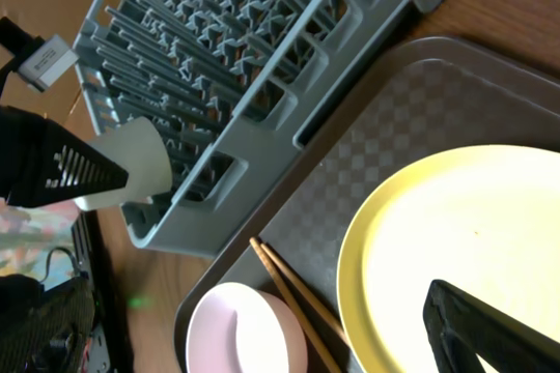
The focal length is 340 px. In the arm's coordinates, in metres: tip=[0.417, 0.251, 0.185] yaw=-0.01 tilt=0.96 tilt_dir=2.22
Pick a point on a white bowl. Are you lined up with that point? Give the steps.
White bowl: at (247, 338)
Going straight down, the gripper lands at: (434, 292)
Error right in the picture ~ -0.175 m
Error up in the picture ~ -0.048 m
Picture right, in the arm's axes = (cos(yaw), sin(yaw)) = (cos(-0.01), sin(-0.01)) = (1.000, -0.010)
Picture up, in the arm's axes = (-sin(yaw), cos(yaw)) = (0.010, 1.000)
Move = error right * picture right + error up * picture up = -0.175 * (1.000, -0.010) + (-0.048) * (0.010, 1.000) = (-0.175, -0.046) m
Target = tip + move = (0.417, 0.251) + (-0.175, -0.046) = (0.242, 0.205) m
Distance to move = sqrt((-0.175)**2 + (-0.046)**2) = 0.181 m
Lined up (within 0.02 m)? 0.181 >= 0.02, so no
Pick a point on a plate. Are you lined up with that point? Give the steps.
Plate: at (472, 222)
Going straight down, the gripper lands at: (434, 292)
Error right in the picture ~ 0.030 m
Error up in the picture ~ 0.045 m
Picture right, in the arm's axes = (cos(yaw), sin(yaw)) = (cos(-0.01), sin(-0.01)) = (1.000, -0.010)
Picture up, in the arm's axes = (-sin(yaw), cos(yaw)) = (0.010, 1.000)
Move = error right * picture right + error up * picture up = 0.030 * (1.000, -0.010) + 0.045 * (0.010, 1.000) = (0.030, 0.045) m
Target = tip + move = (0.417, 0.251) + (0.030, 0.045) = (0.447, 0.296) m
Distance to move = sqrt(0.030**2 + 0.045**2) = 0.054 m
Lined up (within 0.02 m)? 0.054 >= 0.02, so no
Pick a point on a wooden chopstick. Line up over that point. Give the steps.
Wooden chopstick: at (283, 289)
Going straight down, the gripper lands at: (434, 292)
Error right in the picture ~ -0.127 m
Error up in the picture ~ -0.001 m
Picture right, in the arm's axes = (cos(yaw), sin(yaw)) = (cos(-0.01), sin(-0.01)) = (1.000, -0.010)
Picture up, in the arm's axes = (-sin(yaw), cos(yaw)) = (0.010, 1.000)
Move = error right * picture right + error up * picture up = -0.127 * (1.000, -0.010) + (-0.001) * (0.010, 1.000) = (-0.127, 0.000) m
Target = tip + move = (0.417, 0.251) + (-0.127, 0.000) = (0.290, 0.251) m
Distance to move = sqrt((-0.127)**2 + 0.000**2) = 0.127 m
Lined up already (within 0.02 m)? 0.127 >= 0.02, so no
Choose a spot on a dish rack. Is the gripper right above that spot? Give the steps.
Dish rack: at (230, 68)
Going straight down, the gripper lands at: (434, 292)
Error right in the picture ~ -0.193 m
Error up in the picture ~ 0.256 m
Picture right, in the arm's axes = (cos(yaw), sin(yaw)) = (cos(-0.01), sin(-0.01)) = (1.000, -0.010)
Picture up, in the arm's axes = (-sin(yaw), cos(yaw)) = (0.010, 1.000)
Move = error right * picture right + error up * picture up = -0.193 * (1.000, -0.010) + 0.256 * (0.010, 1.000) = (-0.190, 0.258) m
Target = tip + move = (0.417, 0.251) + (-0.190, 0.258) = (0.227, 0.509) m
Distance to move = sqrt((-0.190)**2 + 0.258**2) = 0.320 m
Lined up (within 0.02 m)? 0.320 >= 0.02, so no
